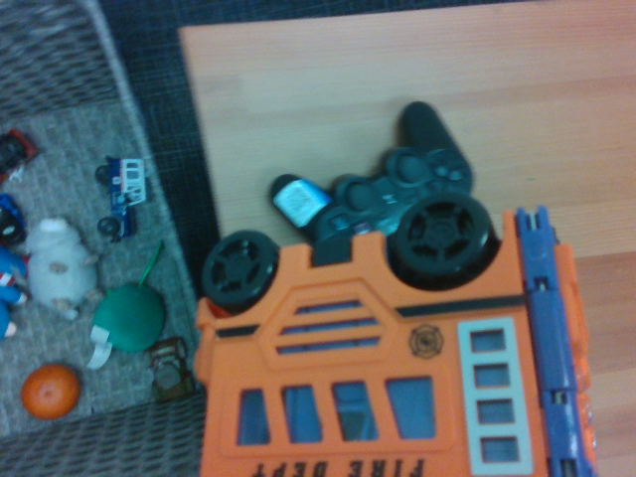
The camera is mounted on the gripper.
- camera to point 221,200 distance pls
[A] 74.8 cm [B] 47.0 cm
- [B] 47.0 cm
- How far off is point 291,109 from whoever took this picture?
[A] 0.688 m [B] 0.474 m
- [B] 0.474 m
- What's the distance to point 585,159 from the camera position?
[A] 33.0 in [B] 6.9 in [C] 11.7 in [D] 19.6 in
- [D] 19.6 in
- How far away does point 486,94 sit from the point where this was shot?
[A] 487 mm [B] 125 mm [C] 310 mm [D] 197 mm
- [A] 487 mm
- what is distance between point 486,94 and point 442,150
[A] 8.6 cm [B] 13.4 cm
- [A] 8.6 cm
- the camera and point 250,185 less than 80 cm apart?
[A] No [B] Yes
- [B] Yes
